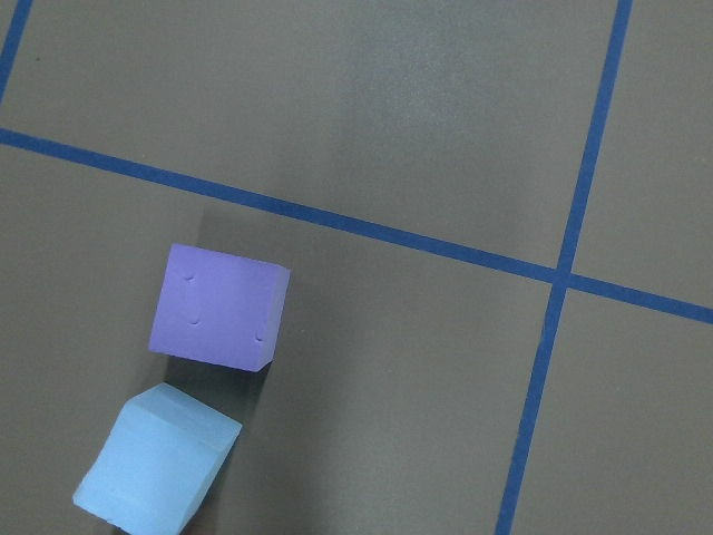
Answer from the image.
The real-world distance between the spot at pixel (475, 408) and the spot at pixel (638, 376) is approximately 114 mm.
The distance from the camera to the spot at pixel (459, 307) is 346 mm.
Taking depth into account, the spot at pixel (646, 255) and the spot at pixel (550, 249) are 67 mm apart.
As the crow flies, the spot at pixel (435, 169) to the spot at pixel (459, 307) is 95 mm.
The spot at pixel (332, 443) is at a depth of 339 mm.
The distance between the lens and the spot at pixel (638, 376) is 347 mm.
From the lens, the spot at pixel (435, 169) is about 352 mm away.
